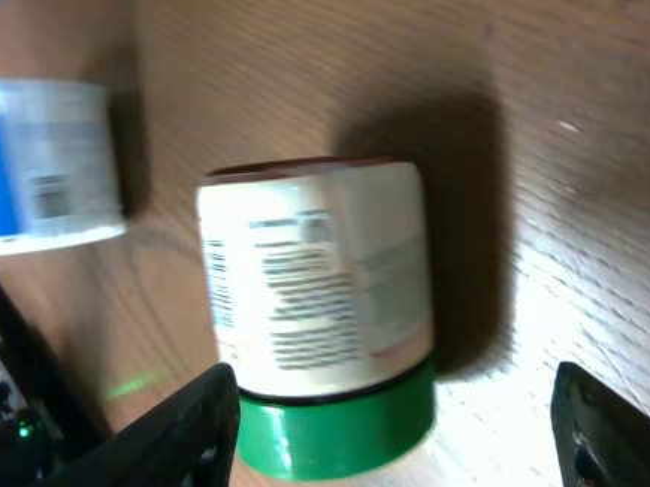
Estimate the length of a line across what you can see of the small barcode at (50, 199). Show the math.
True size ≈ 2.0 cm
Opposite edges: (48, 177), (53, 217)
Size in pixels = √((53 - 48)² + (217 - 177)²) = 40 px
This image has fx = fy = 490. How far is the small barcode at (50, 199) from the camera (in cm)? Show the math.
Distance from the camera = focal length × true size / size in pixels = 490 × 2.0 / 40 = 24.5 cm
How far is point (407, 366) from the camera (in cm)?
13.4
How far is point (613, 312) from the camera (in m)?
0.136
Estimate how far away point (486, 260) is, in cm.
15.7
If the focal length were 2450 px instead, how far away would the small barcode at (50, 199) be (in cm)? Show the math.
Distance from the camera = focal length × true size / size in pixels = 2450 × 2.0 / 40 = 122.5 cm
